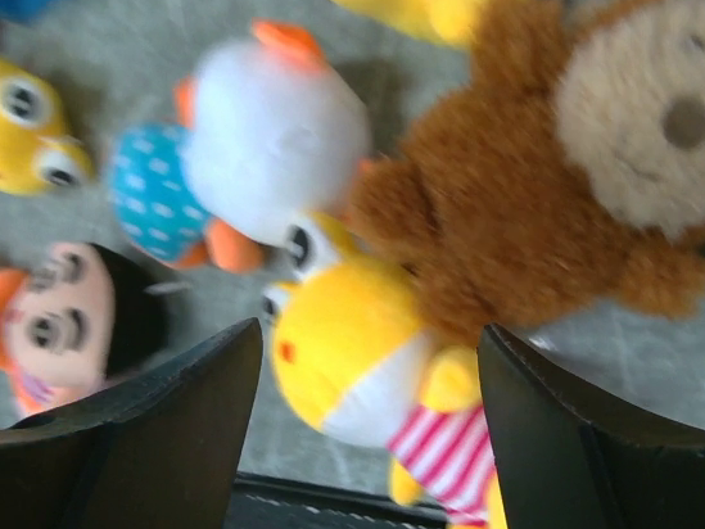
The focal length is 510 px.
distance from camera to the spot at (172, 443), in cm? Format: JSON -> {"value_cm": 9.0}
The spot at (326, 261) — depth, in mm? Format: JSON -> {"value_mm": 260}
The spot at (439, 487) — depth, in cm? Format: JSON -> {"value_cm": 24.1}
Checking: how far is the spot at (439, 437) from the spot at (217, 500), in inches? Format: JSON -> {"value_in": 5.7}
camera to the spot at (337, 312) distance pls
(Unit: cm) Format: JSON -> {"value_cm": 24.1}
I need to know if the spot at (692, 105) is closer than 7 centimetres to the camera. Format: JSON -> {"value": false}
